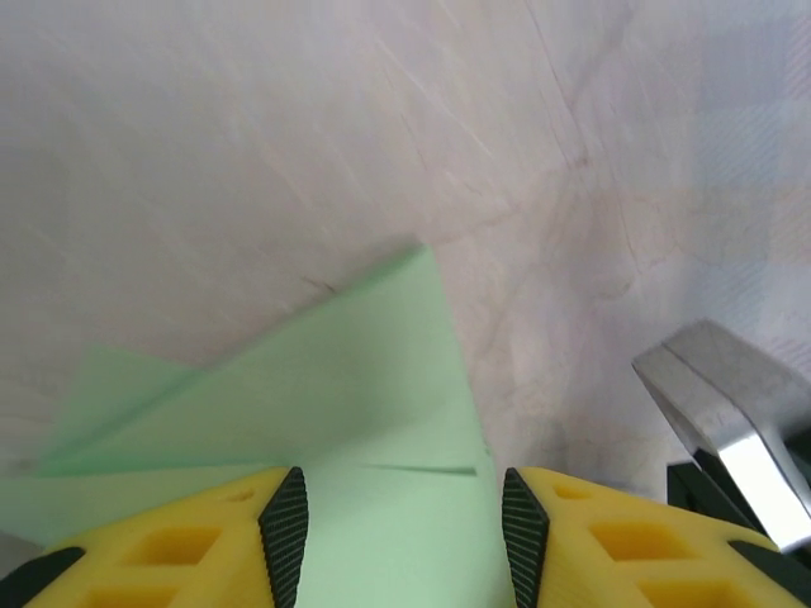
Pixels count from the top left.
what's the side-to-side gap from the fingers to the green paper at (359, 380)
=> About 0.9 centimeters to the left, I think.
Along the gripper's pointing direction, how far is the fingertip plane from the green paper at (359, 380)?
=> I'd say 1.8 centimeters.
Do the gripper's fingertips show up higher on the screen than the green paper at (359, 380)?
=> No.
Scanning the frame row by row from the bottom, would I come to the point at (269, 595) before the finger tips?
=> Yes.
